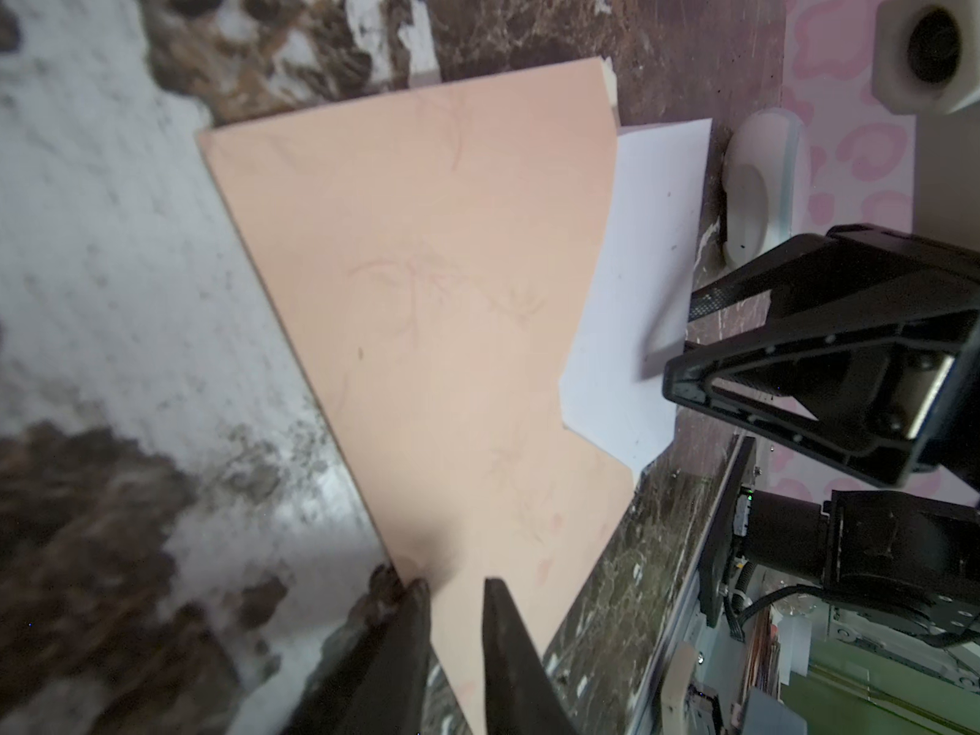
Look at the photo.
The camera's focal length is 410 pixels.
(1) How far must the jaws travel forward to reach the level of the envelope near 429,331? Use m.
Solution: 0.023
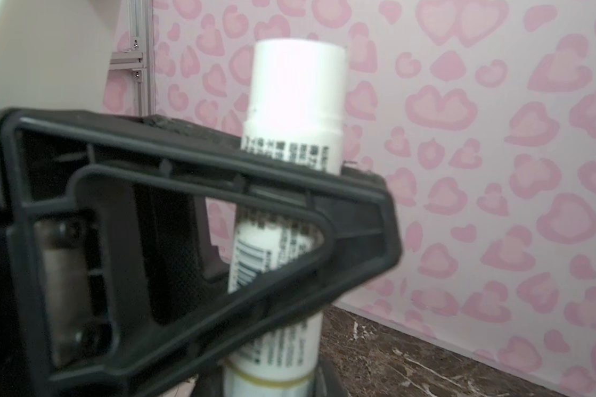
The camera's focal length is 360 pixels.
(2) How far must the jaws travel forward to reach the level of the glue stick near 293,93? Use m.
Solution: 0.016
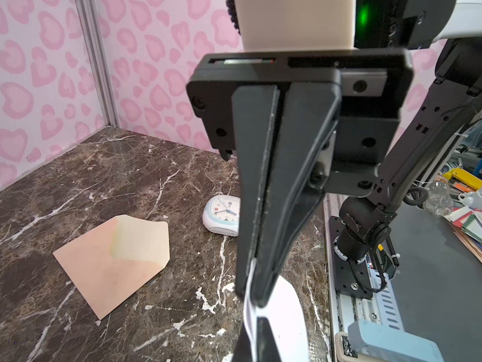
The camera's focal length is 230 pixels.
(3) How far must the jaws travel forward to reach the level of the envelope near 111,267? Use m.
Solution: 0.248
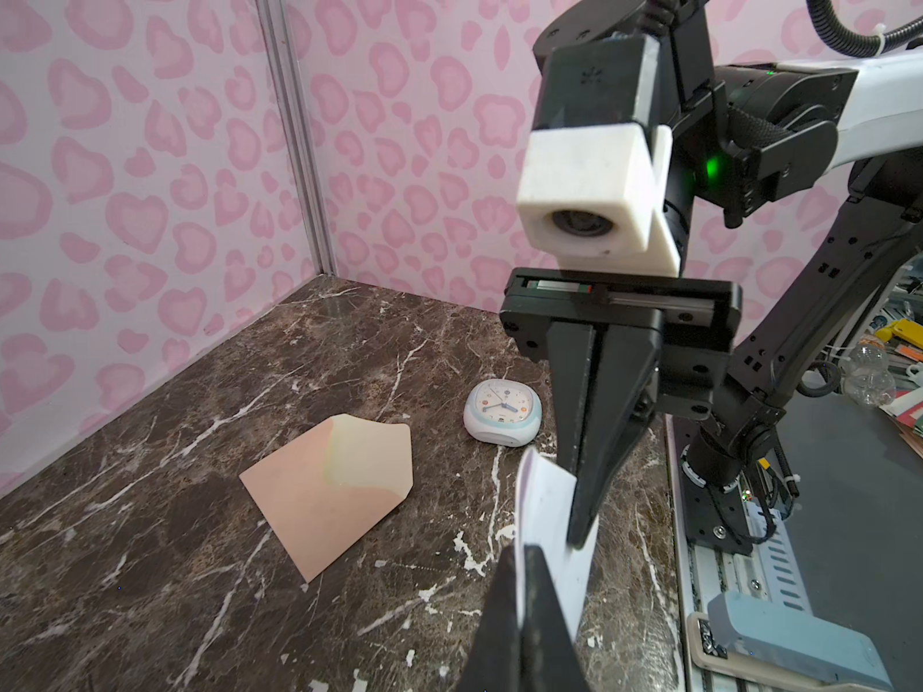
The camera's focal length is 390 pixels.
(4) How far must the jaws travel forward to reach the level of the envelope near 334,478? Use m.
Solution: 0.278
